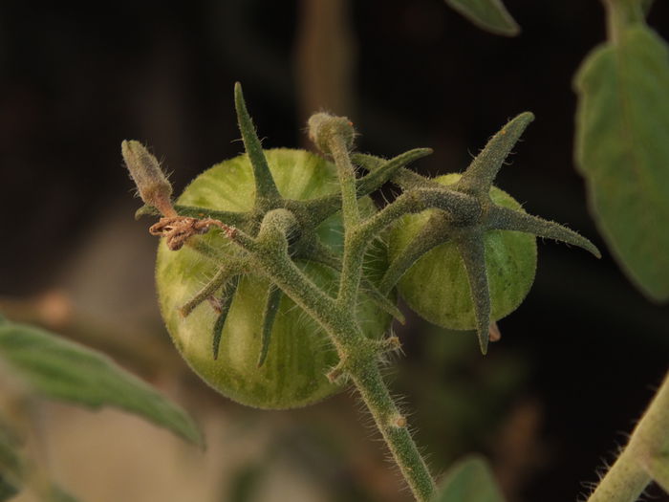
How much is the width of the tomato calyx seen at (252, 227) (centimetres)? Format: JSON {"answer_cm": 3.1}
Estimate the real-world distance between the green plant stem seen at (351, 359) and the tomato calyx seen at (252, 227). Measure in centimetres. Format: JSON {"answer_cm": 2.1}
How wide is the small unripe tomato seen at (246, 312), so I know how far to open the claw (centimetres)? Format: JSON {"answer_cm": 2.6}
